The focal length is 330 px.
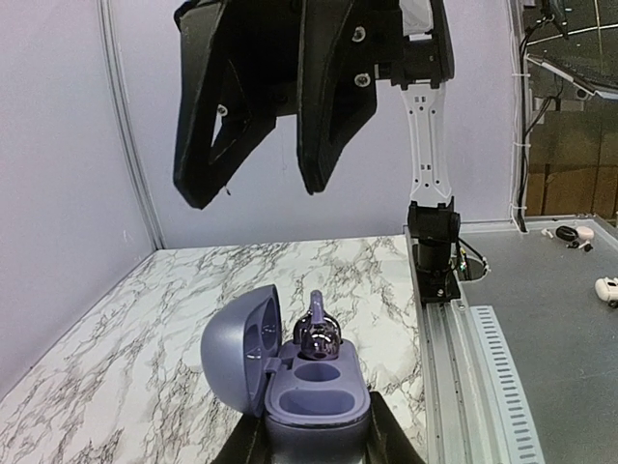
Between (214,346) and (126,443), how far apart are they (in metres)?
0.41

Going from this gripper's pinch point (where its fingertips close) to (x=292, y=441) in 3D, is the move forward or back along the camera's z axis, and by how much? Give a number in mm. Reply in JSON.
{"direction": "back", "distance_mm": 28}

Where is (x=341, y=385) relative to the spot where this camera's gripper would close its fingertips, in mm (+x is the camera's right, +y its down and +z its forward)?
(6, -15, -14)

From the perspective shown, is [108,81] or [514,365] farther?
[108,81]

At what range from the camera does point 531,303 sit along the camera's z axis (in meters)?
0.45

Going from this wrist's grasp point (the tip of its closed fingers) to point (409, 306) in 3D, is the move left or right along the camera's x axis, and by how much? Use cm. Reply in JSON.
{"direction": "right", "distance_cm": 15.1}

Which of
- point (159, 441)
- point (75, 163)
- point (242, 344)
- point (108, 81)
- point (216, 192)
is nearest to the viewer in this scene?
point (242, 344)

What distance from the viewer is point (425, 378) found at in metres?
0.37

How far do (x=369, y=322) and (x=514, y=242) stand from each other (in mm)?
404

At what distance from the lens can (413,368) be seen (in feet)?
1.26

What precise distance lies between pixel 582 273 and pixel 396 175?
1.532ft

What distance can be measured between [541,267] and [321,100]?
630mm

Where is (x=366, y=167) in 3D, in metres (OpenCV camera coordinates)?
(0.120, -0.165, 0.743)

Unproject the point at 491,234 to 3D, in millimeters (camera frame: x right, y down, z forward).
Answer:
(407, -9, 676)

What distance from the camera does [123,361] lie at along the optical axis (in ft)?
1.53

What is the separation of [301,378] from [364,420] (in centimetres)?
2.6

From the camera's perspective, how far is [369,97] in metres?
0.13

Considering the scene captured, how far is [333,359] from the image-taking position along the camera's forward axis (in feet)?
0.32

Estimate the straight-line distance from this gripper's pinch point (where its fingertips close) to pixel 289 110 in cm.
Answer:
12.7

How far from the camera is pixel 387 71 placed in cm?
13.5

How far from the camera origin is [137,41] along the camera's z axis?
0.69m

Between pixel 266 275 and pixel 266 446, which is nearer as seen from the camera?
pixel 266 446

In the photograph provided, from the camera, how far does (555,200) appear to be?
7.074 ft

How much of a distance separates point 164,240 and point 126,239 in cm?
14.4

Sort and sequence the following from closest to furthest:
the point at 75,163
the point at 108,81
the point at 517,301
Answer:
1. the point at 517,301
2. the point at 75,163
3. the point at 108,81

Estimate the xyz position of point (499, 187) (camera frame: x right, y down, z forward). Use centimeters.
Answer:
(44.4, -12.3, 69.1)
